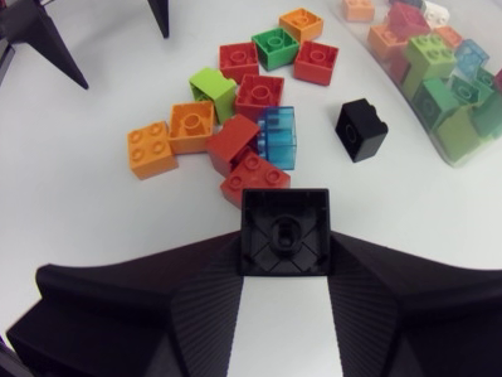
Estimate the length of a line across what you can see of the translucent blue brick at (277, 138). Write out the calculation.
Actual span ≈ 2.3 cm
Edge pixels: (258, 138), (295, 138)
Span in the image = 295 − 258 = 37 px
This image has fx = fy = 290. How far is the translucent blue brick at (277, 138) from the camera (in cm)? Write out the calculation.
Depth = focal length × actual span / span in the image = 290 × 2.3 / 37 = 18.0 cm
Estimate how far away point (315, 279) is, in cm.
16.3
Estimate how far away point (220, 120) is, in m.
0.209
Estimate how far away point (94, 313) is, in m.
0.040
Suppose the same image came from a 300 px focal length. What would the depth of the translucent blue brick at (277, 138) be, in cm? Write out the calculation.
Depth = focal length × actual span / span in the image = 300 × 2.3 / 37 = 18.6 cm
